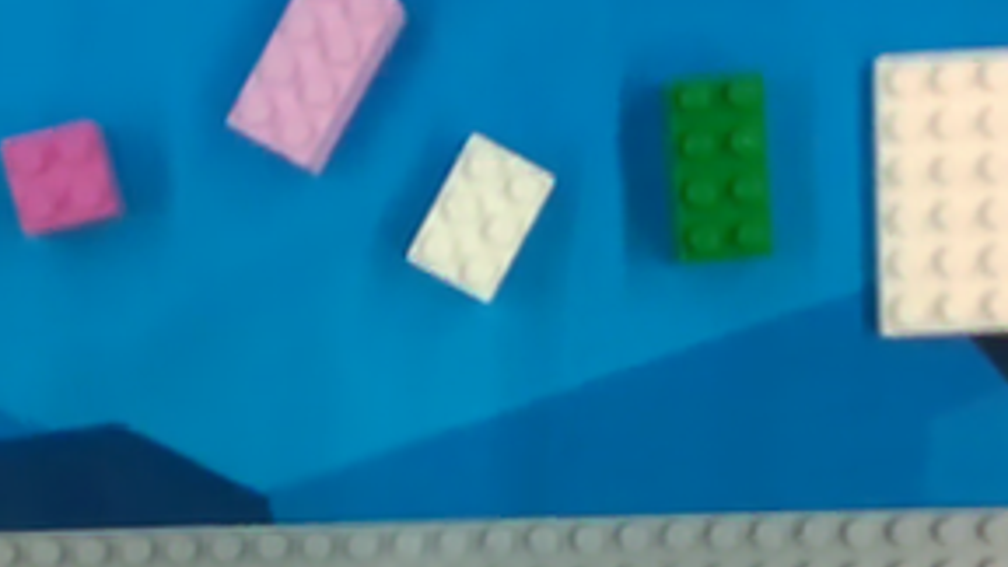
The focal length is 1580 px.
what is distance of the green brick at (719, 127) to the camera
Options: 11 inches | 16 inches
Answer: 11 inches
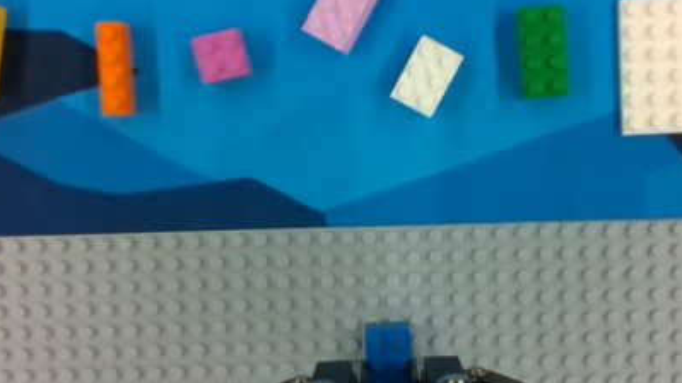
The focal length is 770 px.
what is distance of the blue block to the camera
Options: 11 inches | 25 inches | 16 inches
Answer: 11 inches
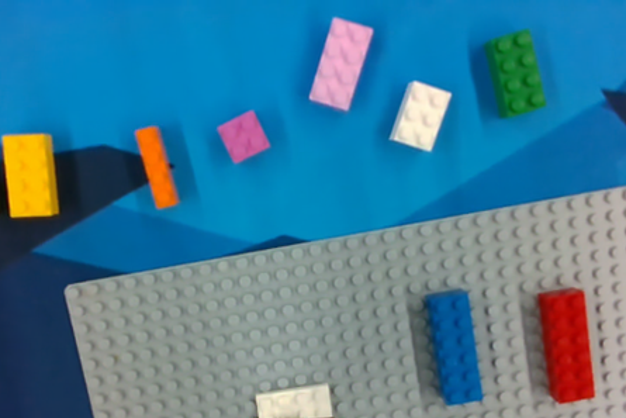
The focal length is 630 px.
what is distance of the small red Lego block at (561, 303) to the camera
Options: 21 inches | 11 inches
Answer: 11 inches
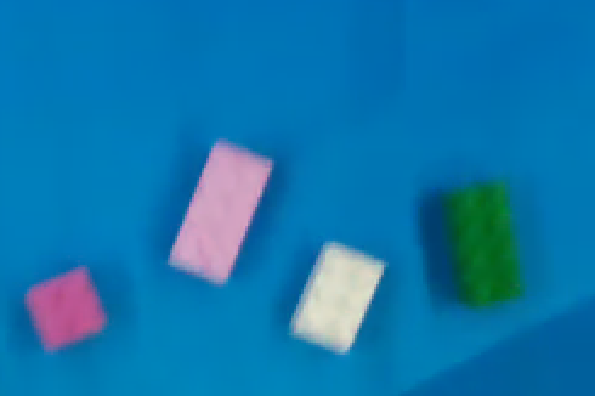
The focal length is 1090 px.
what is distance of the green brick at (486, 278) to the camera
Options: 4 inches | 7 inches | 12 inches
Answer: 12 inches
